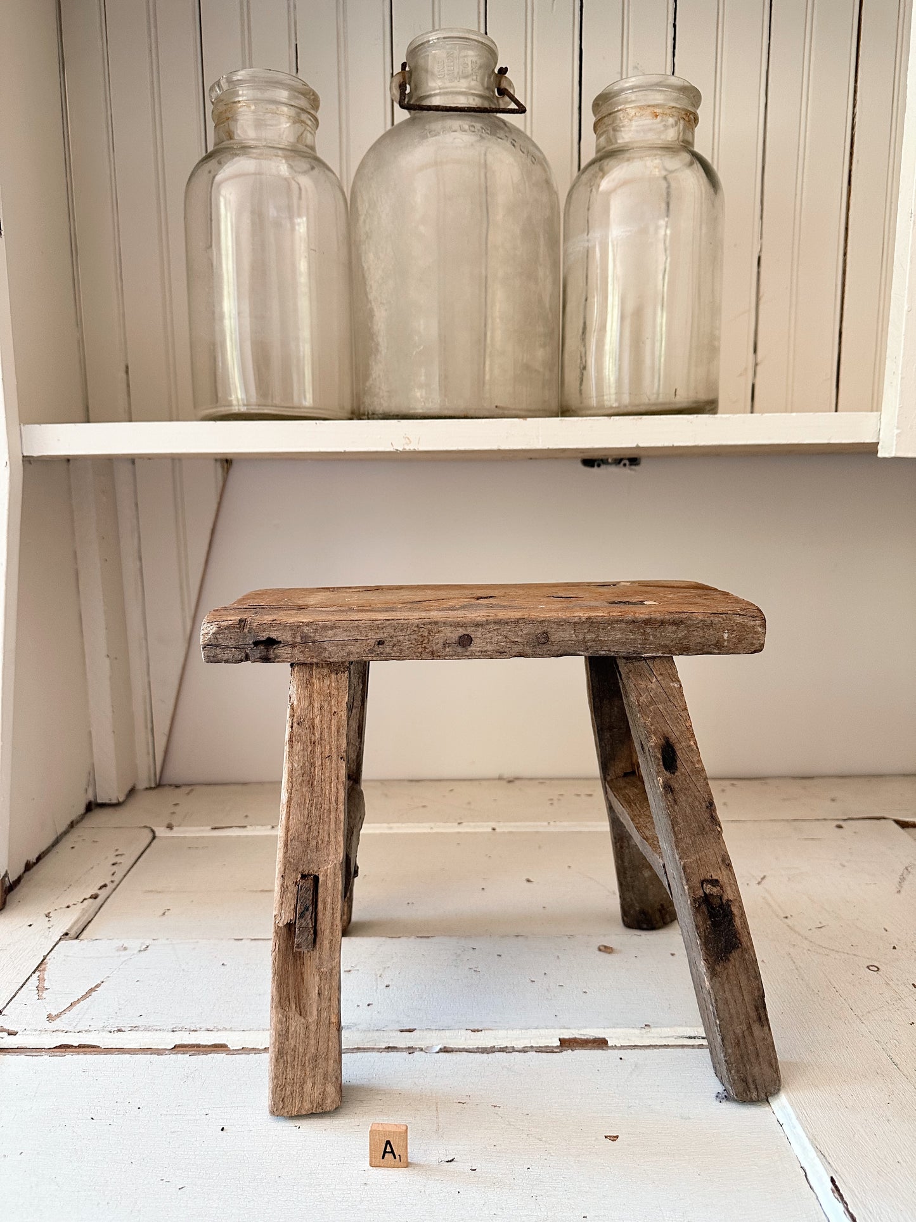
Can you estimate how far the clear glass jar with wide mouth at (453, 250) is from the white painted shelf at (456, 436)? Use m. 0.148 m.
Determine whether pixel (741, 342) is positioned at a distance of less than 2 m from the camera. Yep.
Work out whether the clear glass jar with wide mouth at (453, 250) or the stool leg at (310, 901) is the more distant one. The clear glass jar with wide mouth.
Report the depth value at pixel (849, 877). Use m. 0.851 m.
